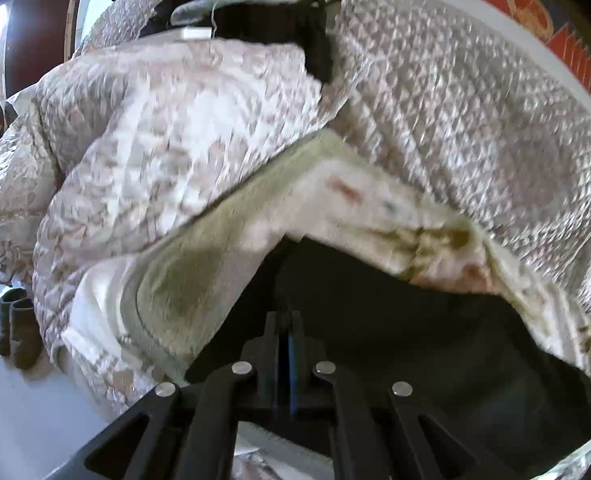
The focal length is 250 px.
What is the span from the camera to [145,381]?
125 millimetres

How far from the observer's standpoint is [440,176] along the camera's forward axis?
446mm

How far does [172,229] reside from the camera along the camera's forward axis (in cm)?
21.0

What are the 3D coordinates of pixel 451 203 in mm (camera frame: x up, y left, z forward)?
(83, -340, 460)

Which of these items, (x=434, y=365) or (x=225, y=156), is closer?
(x=434, y=365)

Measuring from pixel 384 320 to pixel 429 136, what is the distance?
0.410m

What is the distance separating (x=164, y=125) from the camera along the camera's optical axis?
176 millimetres

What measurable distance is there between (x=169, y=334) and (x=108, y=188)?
14.2 centimetres

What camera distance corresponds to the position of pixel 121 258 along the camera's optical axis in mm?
168

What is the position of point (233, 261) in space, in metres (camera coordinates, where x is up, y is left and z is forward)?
(-0.018, 0.051, 0.199)

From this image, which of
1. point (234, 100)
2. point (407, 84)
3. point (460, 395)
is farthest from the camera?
point (407, 84)

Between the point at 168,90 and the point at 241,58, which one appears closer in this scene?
the point at 168,90

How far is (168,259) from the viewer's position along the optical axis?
0.181 m

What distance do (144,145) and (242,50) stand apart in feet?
0.646

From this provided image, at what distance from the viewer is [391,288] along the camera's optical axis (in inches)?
8.81

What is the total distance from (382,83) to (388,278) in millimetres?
403

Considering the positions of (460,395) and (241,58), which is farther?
(241,58)

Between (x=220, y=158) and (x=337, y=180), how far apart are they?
0.182m

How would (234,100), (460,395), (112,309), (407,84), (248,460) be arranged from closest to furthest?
(248,460) < (112,309) < (460,395) < (234,100) < (407,84)

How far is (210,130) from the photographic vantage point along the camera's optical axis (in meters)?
0.209

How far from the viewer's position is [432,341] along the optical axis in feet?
0.637

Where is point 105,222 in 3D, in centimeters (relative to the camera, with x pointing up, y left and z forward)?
(2.0, 18.2, 18.8)

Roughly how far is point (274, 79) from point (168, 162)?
0.192 meters
